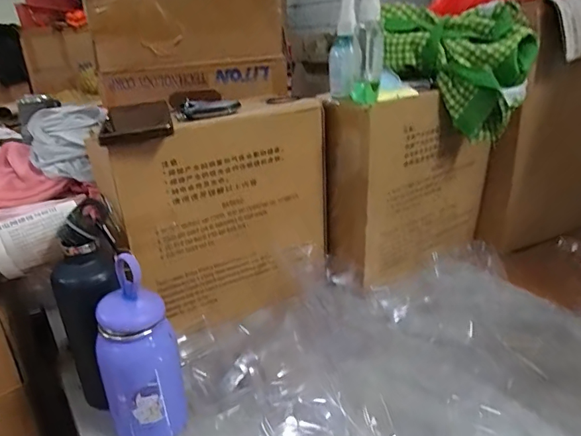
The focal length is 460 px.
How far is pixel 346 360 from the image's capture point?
20.49 inches

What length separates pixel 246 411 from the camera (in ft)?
1.506

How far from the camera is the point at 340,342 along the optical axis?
1.769 feet

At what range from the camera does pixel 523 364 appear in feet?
1.731

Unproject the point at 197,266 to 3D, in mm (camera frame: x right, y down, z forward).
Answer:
(-122, 63, 581)

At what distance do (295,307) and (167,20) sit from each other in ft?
1.856

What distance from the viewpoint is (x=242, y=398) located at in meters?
0.469

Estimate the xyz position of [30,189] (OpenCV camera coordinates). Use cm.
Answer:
(-36.1, -3.9, 60.5)

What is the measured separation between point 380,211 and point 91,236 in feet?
1.244

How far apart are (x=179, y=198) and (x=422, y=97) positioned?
13.40 inches

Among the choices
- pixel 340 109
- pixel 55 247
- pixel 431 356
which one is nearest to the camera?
pixel 55 247

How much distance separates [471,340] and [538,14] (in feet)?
1.523

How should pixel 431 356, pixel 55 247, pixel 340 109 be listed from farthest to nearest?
pixel 340 109 → pixel 431 356 → pixel 55 247

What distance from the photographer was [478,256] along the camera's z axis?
2.212ft

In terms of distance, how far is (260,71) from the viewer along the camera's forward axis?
78.1 centimetres

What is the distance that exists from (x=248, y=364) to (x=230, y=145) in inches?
10.16

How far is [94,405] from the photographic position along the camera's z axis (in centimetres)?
49.0

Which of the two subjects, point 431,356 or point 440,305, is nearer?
point 431,356

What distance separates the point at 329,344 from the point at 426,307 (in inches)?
6.22

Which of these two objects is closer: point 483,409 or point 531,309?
point 483,409

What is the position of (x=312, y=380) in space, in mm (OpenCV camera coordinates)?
(23, 177, 493)

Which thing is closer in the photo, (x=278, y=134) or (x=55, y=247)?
(x=55, y=247)

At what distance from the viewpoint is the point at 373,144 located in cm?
58.4
